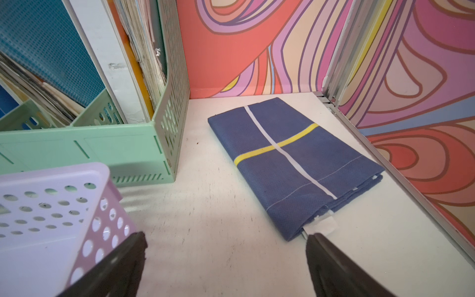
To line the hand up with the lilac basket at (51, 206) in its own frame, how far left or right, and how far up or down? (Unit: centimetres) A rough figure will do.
17 cm left, 3 cm down

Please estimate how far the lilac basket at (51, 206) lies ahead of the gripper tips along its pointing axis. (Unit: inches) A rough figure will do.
about 2 in

